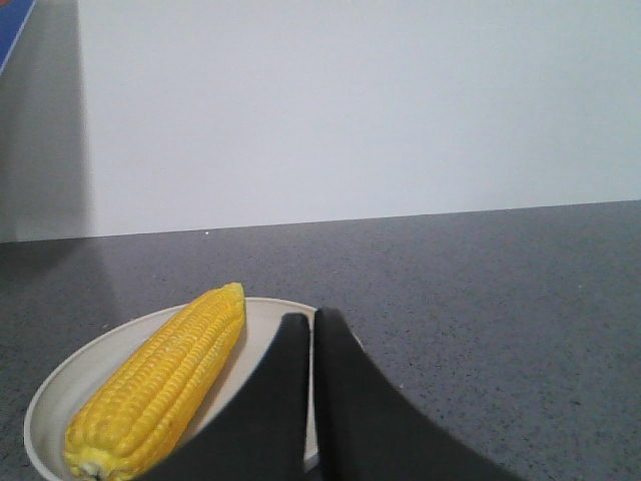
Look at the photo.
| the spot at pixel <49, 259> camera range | 0.587 meters. |
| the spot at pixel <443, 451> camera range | 0.063 meters. |
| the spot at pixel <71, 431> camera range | 0.236 meters. |
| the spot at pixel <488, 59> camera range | 0.630 meters. |
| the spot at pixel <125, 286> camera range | 0.503 meters. |
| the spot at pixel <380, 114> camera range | 0.644 meters. |
